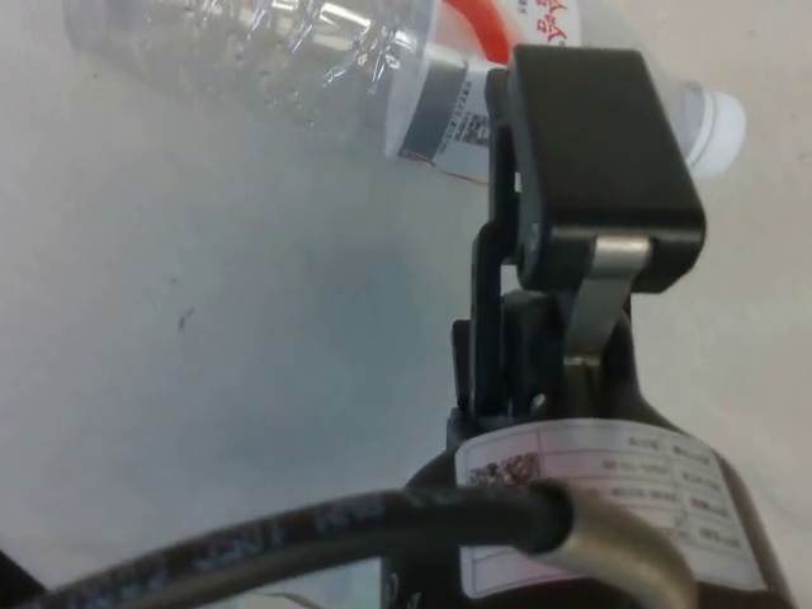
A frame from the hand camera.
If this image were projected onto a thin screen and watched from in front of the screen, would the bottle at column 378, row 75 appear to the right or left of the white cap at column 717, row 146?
left
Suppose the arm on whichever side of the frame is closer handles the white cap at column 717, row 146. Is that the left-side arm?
no
